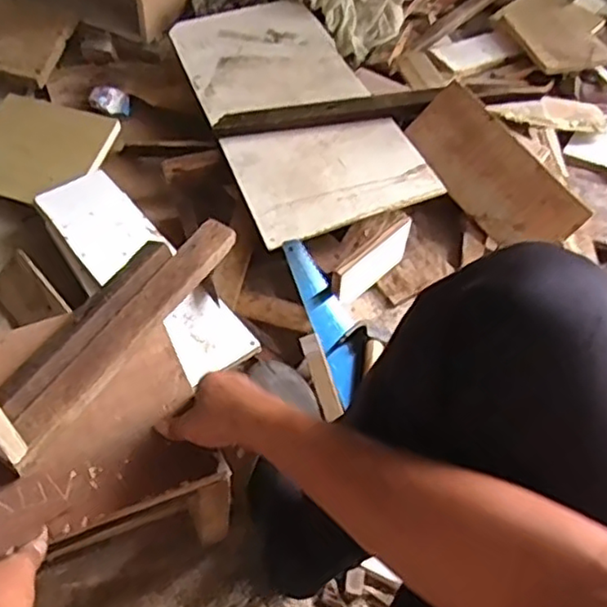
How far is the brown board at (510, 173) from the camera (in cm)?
96.8
